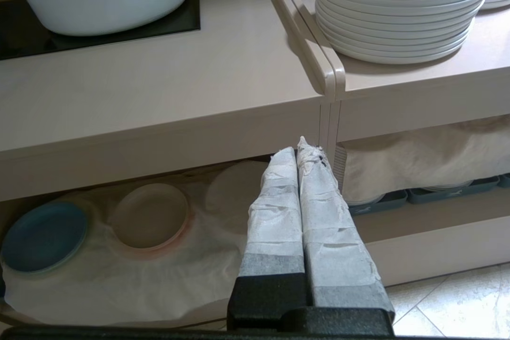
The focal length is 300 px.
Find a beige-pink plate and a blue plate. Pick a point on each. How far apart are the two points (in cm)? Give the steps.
Beige-pink plate: pixel (149, 215), depth ≈ 80.2 cm
Blue plate: pixel (43, 236), depth ≈ 77.8 cm
Gap across the image ≈ 27.4 cm
Depth gap = 80.2 − 77.8 = 2.4 cm
Distance = √(gap across the image² + depth gap²) = √(27.4² + 2.4²) = 27.5 cm
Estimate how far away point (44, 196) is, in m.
0.873
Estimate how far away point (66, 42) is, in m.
0.580
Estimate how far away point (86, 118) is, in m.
0.418
